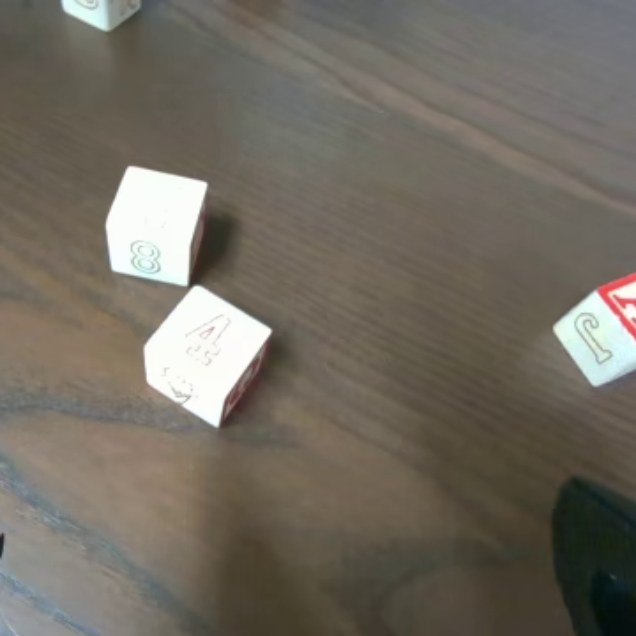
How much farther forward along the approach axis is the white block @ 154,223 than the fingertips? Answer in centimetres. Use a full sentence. For the fingertips to be even with the white block @ 154,223, the arm must advance 11.9 cm.
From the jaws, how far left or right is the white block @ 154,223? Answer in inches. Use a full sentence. Centering the tool tip on the white block @ 154,223 calls for a sideways translation of 1.5 in to the left.
